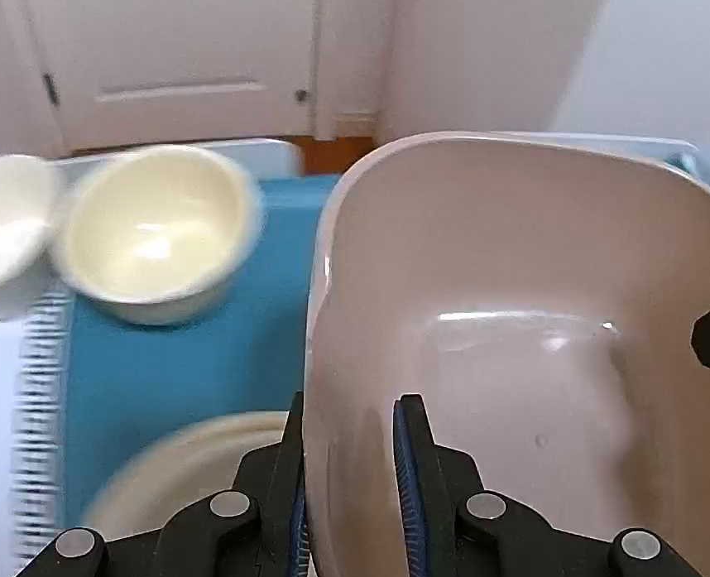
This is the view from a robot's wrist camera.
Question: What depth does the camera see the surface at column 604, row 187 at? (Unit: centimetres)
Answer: 16.2 centimetres

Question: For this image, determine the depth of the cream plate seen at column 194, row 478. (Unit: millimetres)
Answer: 234 millimetres

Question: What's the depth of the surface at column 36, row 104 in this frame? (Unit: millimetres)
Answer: 1229 millimetres

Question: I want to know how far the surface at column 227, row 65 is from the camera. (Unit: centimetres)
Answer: 126.3 centimetres

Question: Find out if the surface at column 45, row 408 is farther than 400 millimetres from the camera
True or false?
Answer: False

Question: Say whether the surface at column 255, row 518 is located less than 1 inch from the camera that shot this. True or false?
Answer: False

